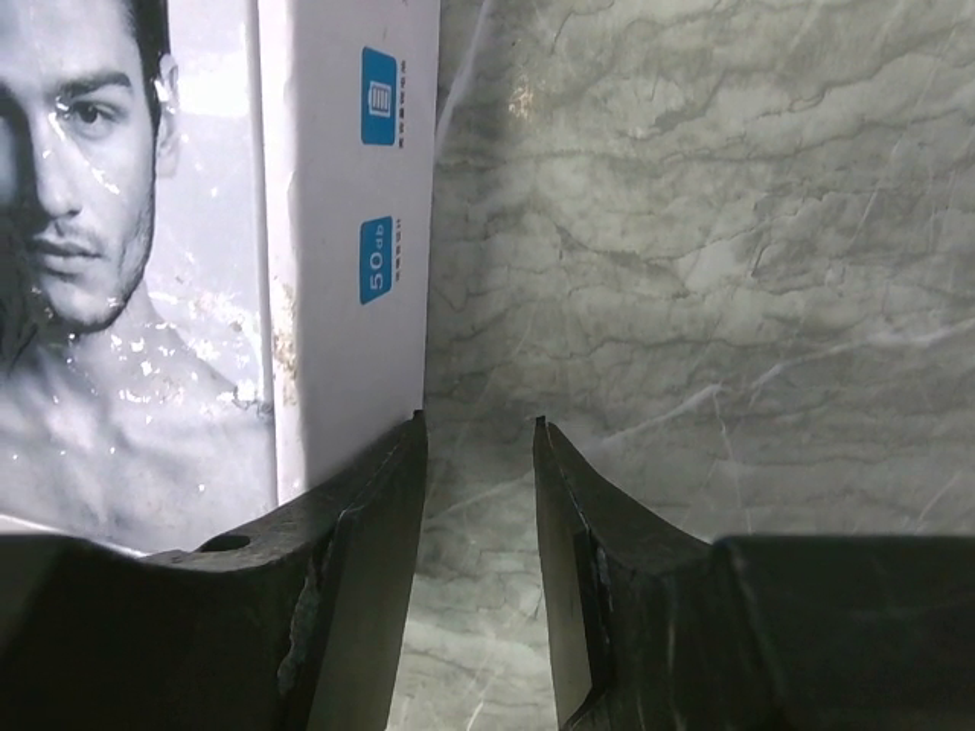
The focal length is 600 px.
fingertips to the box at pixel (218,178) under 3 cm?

Nope.

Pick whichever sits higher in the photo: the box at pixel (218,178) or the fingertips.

The box at pixel (218,178).

